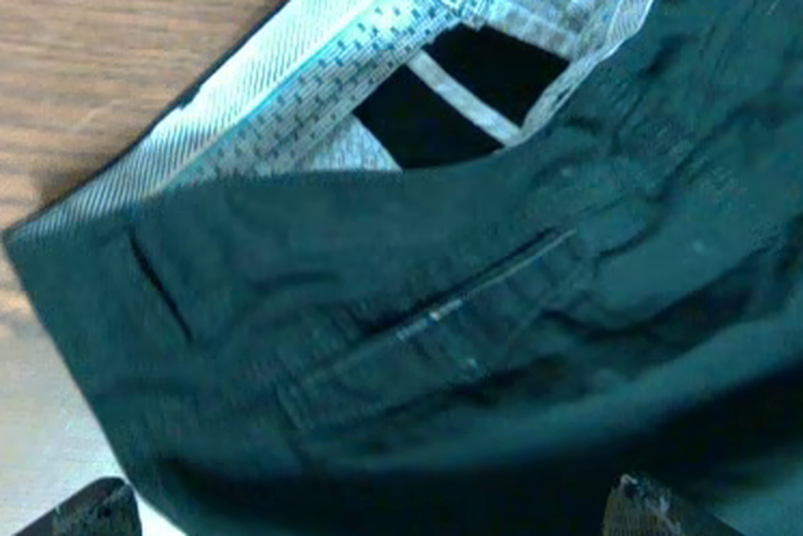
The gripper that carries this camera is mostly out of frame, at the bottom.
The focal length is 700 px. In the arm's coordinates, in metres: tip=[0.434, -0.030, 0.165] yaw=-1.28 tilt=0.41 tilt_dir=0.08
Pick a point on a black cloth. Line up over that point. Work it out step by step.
Black cloth: pixel (717, 295)
Spot straight below the gripper: (331, 330)
Gap right in the image ≈ 0.155 m
Gap up in the image ≈ 0.014 m
Image right, in the arm's axes = (cos(yaw), sin(yaw)) = (cos(-1.28), sin(-1.28)) = (0.287, -0.958)
Image up, in the arm's axes = (-sin(yaw), cos(yaw)) = (0.958, 0.287)
Move = gap right · image right + gap up · image up = 0.155 · (0.287, -0.958) + 0.014 · (0.958, 0.287) = (0.058, -0.144) m
New position = tip + move = (0.434, -0.030) + (0.058, -0.144) = (0.492, -0.174) m
Length of the move = √(0.058² + (-0.144)²) = 0.155 m
Lined up before the move (within 0.02 m)? 0.155 ≥ 0.02, so no
